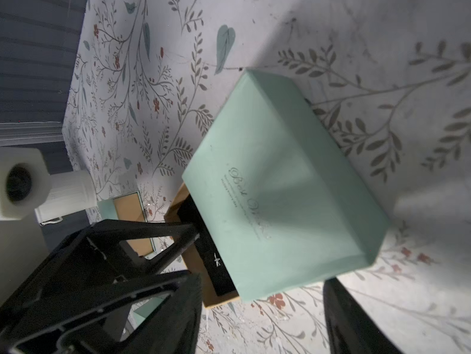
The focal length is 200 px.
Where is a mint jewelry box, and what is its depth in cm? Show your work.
Position in the image: (295, 219)
Edge pixels: (232, 91), (325, 279)
Apparent size = √((325 − 232)² + (279 − 91)²) = 210 px
True size ≈ 8.2 cm
Distance = focal length × true size ÷ apparent size = 200 × 8.2 ÷ 210 = 7.8 cm
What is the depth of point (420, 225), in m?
0.09
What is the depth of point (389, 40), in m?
0.09
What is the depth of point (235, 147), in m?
0.10
